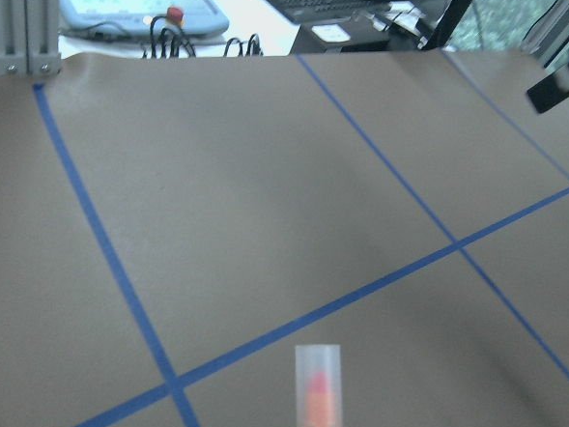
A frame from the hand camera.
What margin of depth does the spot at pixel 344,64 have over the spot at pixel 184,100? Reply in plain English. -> Relative to the spot at pixel 184,100, the spot at pixel 344,64 is further back by 9 inches.
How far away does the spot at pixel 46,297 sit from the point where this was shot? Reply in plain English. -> Looking through the camera, the spot at pixel 46,297 is about 14 inches away.
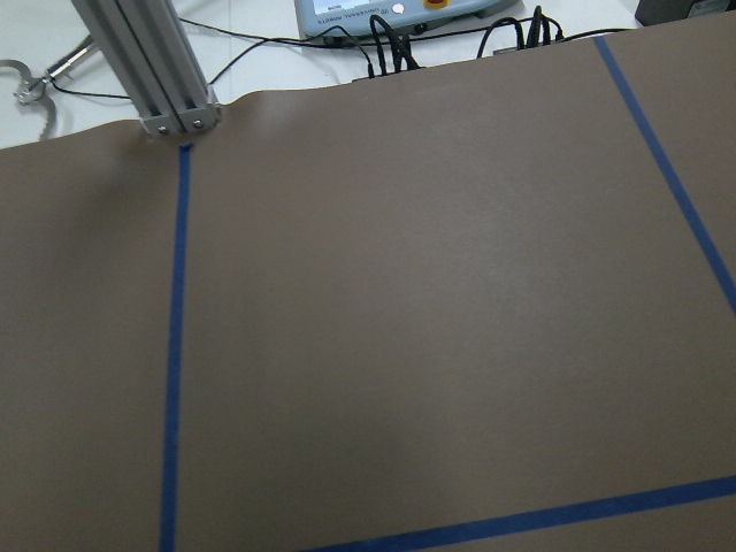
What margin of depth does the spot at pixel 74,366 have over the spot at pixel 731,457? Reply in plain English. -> Relative to the spot at pixel 731,457, the spot at pixel 74,366 is further back by 3 inches.
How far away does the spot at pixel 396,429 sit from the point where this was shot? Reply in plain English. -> Looking through the camera, the spot at pixel 396,429 is about 14 inches away.
